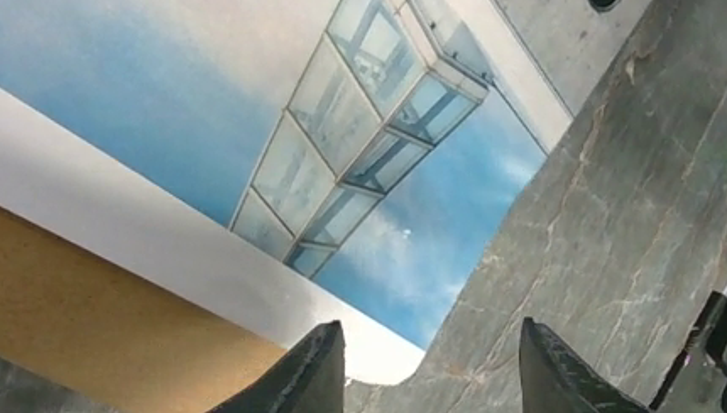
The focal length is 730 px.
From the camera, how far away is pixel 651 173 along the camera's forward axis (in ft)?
0.81

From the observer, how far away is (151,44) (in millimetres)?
121

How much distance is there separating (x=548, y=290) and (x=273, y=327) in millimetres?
104

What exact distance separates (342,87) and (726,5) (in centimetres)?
16.3

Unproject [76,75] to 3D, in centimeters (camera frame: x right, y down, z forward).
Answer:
(-4.3, -2.0, 11.6)

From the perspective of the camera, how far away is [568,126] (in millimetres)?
205

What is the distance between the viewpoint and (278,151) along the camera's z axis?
0.14 m

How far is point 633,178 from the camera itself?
0.24 meters

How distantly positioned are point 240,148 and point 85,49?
0.03 meters

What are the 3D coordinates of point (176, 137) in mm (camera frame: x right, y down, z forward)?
(-31, -11, 129)

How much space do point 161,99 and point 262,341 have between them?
2.26 inches

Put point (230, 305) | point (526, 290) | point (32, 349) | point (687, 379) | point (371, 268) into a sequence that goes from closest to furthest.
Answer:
point (32, 349) < point (230, 305) < point (371, 268) < point (526, 290) < point (687, 379)

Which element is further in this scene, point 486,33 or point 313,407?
point 486,33

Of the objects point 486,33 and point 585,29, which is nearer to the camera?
point 486,33

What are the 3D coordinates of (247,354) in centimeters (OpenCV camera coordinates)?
(-2.4, 3.1, 15.6)

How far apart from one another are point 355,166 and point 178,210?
0.04 meters

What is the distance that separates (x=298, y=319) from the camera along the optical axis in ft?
0.53

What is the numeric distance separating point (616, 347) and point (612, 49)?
0.13 metres

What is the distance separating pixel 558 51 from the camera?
0.18 metres

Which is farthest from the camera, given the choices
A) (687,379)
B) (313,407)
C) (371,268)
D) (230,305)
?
(687,379)

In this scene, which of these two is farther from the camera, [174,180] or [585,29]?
[585,29]

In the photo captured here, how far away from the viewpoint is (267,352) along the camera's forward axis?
159 millimetres

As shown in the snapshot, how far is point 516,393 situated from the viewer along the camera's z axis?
0.24 m
